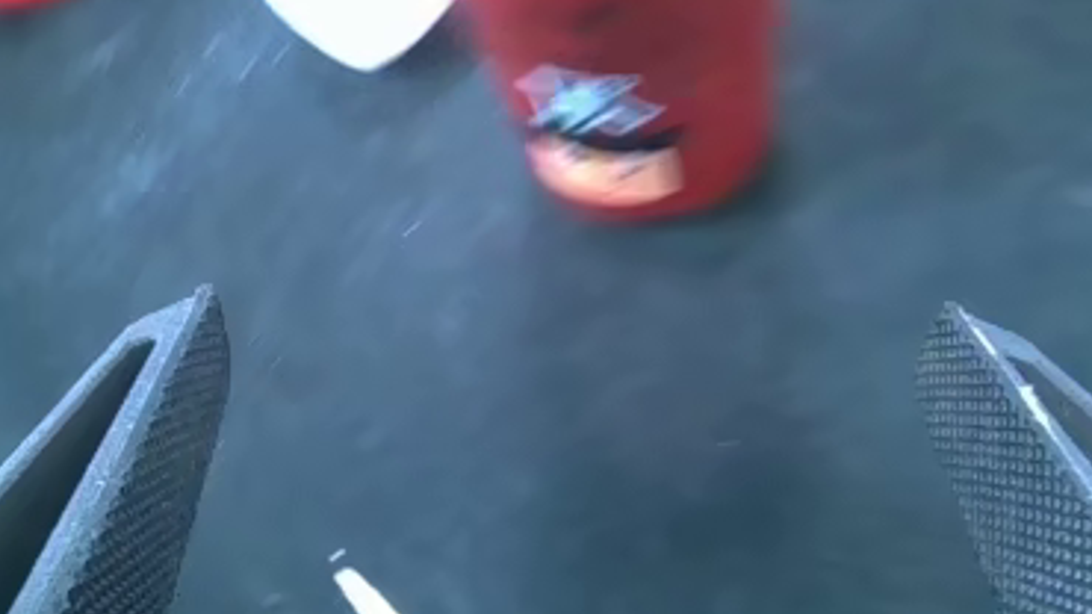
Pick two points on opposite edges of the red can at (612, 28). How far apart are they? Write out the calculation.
Real size ≈ 5.2 cm
Edge pixels: (476, 28), (777, 28)
Size in pixels = 777 - 476 = 301 px
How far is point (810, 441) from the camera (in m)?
0.196
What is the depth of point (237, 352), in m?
0.234
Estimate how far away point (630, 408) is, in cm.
20.7
